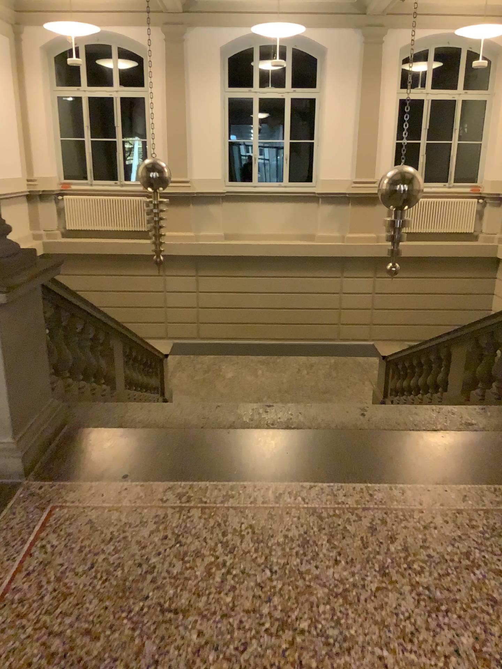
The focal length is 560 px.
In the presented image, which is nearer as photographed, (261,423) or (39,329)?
(39,329)

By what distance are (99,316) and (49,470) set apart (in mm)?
1828

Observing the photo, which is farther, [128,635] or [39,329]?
[39,329]

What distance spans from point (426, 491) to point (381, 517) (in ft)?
1.01

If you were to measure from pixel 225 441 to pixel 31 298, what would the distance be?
1.17m

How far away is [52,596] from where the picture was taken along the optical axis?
1819 mm

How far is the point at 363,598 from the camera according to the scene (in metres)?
1.82

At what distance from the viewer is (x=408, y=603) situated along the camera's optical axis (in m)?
1.80

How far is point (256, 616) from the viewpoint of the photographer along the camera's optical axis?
175cm

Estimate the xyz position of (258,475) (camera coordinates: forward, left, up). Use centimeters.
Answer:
(260, -4, -69)

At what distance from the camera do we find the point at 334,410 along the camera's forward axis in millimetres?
3264

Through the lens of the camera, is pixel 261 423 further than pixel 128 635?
Yes

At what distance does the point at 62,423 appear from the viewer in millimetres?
2992

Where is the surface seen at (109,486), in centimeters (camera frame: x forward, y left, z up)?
(244, 62, -70)

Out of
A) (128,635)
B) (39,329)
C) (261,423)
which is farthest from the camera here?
(261,423)

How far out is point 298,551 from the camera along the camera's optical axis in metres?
2.05

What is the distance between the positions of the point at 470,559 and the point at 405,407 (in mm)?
1332

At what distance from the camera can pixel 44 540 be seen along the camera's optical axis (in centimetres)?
208

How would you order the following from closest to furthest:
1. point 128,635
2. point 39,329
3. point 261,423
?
point 128,635
point 39,329
point 261,423

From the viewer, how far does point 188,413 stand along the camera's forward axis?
126 inches

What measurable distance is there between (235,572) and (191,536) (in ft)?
0.88

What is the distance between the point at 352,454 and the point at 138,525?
1110mm

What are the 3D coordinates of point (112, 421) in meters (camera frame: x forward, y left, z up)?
(3.06, 0.76, -0.51)
